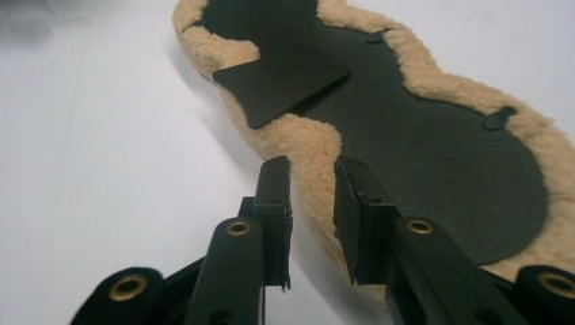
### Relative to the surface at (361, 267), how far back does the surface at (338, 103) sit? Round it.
9 cm.

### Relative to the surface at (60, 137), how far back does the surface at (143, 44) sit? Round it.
5 cm.

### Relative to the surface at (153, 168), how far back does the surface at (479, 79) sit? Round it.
3 cm.

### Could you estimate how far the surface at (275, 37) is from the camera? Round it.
20 cm.

